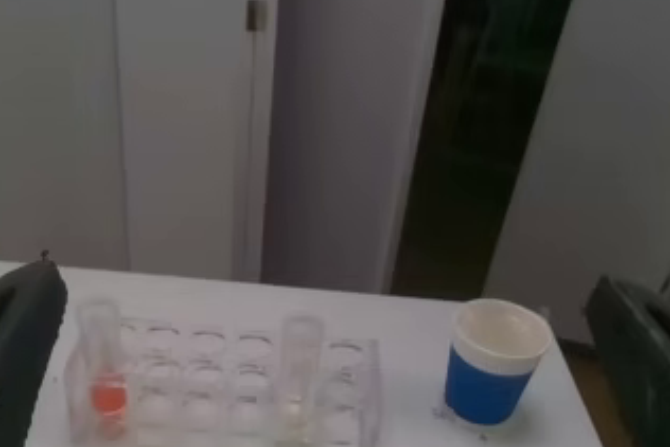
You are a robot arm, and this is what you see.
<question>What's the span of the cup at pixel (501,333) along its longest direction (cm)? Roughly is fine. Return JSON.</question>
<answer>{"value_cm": 10}</answer>
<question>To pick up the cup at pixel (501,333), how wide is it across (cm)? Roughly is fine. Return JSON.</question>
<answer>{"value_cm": 6}</answer>
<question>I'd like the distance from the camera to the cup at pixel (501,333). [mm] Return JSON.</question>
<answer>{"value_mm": 556}</answer>
